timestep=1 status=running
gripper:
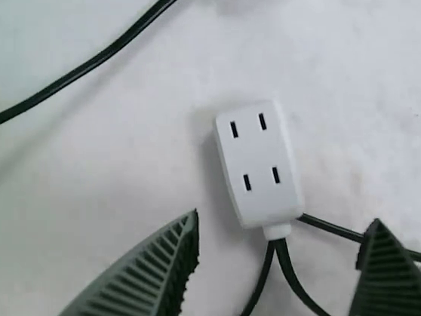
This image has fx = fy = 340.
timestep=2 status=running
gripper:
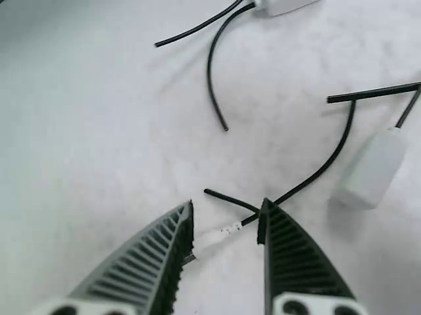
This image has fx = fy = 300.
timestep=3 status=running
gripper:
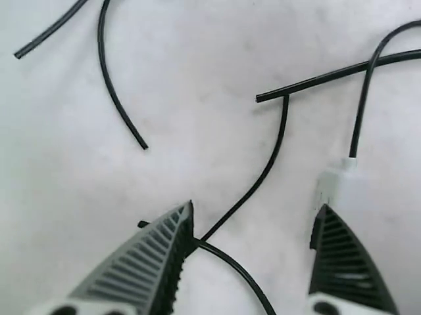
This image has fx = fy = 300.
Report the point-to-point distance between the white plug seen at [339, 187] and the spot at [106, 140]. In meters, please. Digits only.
0.151
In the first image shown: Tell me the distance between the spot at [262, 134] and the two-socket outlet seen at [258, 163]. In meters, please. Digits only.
0.012
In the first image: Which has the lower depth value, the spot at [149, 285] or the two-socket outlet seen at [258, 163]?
spot at [149, 285]
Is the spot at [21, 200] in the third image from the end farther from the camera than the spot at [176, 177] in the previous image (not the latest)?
No
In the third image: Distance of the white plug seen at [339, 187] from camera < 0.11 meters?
No
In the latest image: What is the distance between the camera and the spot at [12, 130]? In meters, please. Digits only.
0.206
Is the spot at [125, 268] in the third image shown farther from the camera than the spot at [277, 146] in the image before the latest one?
No
